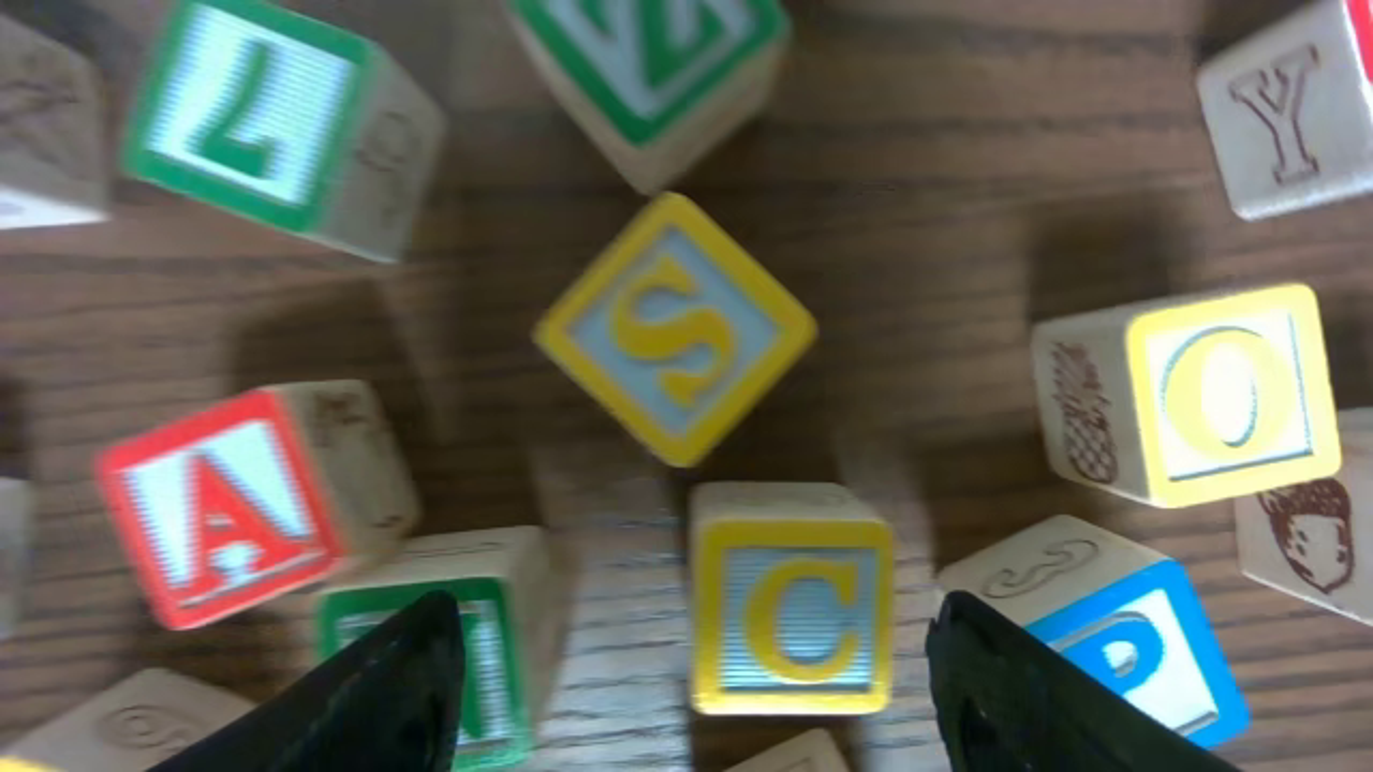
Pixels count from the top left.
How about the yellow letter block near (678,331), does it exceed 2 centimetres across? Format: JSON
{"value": true}
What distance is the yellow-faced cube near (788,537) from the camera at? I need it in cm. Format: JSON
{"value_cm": 10.2}
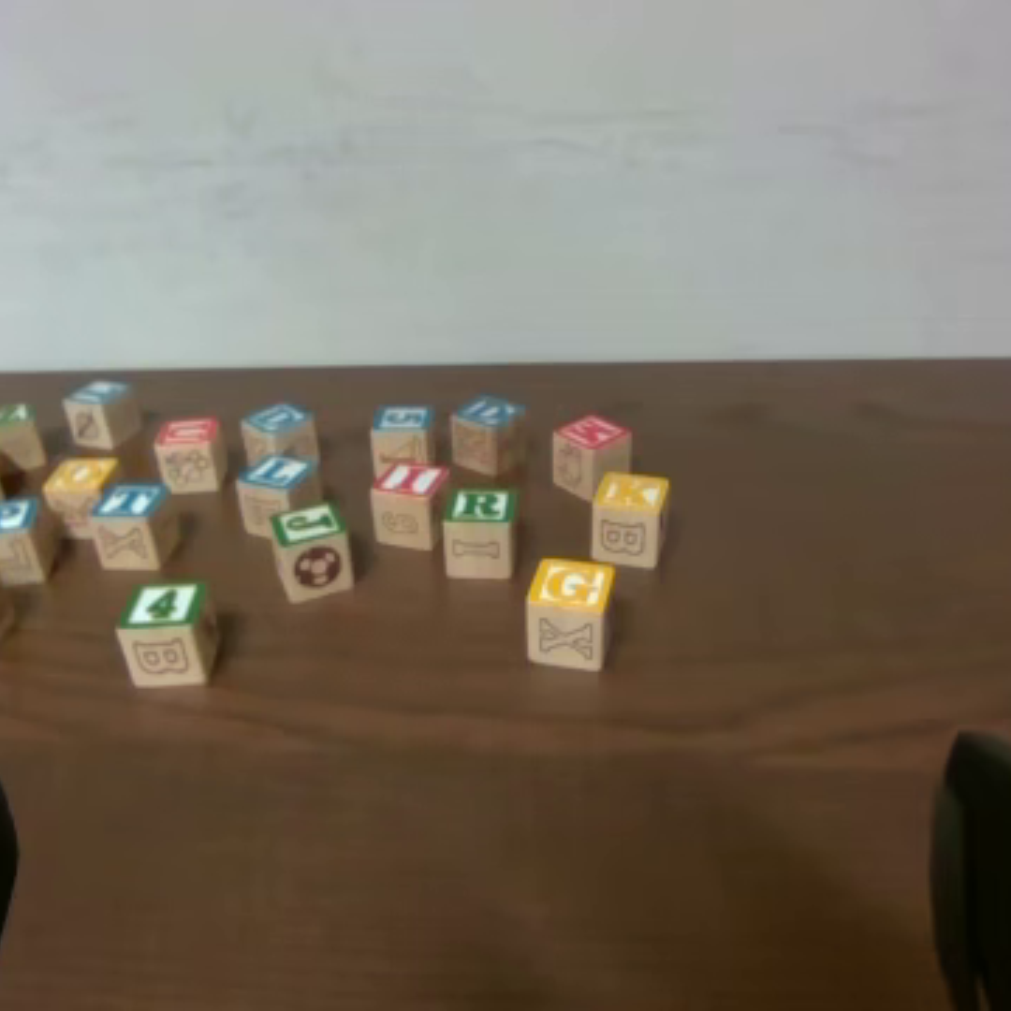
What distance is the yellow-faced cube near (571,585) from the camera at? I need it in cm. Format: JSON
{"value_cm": 35.2}
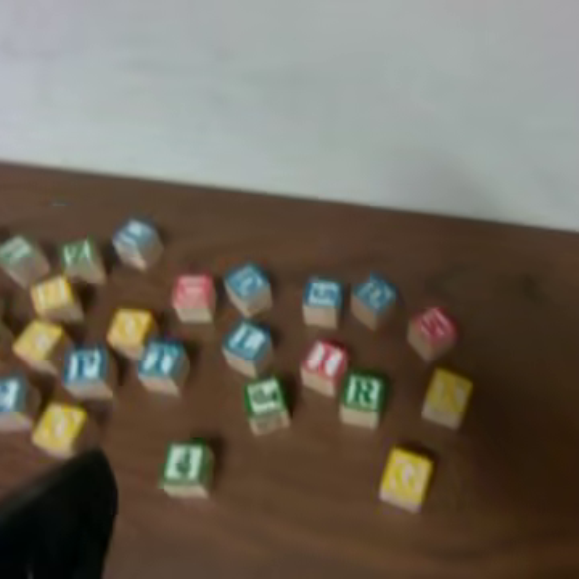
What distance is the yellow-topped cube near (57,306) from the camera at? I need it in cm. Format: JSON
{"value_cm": 45.0}
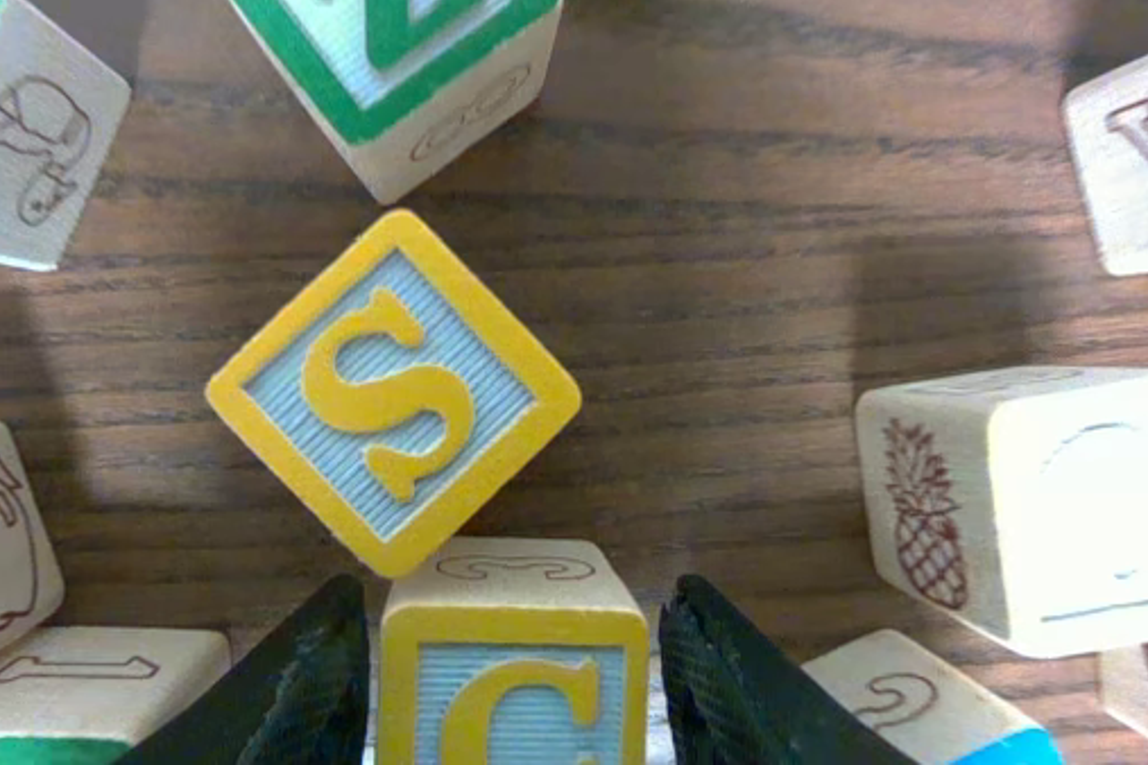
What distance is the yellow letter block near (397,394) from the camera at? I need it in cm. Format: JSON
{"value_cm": 7.8}
